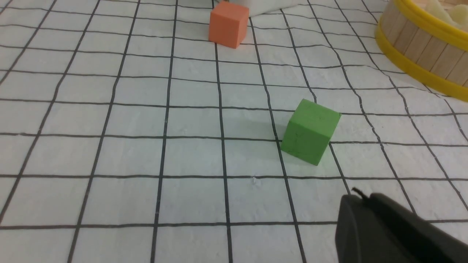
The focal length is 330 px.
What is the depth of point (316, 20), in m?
0.47
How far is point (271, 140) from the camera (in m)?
0.29
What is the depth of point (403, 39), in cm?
39.4
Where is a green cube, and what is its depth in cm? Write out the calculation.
Position in the image: (314, 119)
Opposite edges: (297, 157), (320, 106)
Span in pixels = sqrt((320 - 297)^2 + (157 - 106)^2) = 56 px
Real span: about 4.7 cm
Distance = focal length * real span / span in pixels = 330 * 4.7 / 56 = 27.7 cm
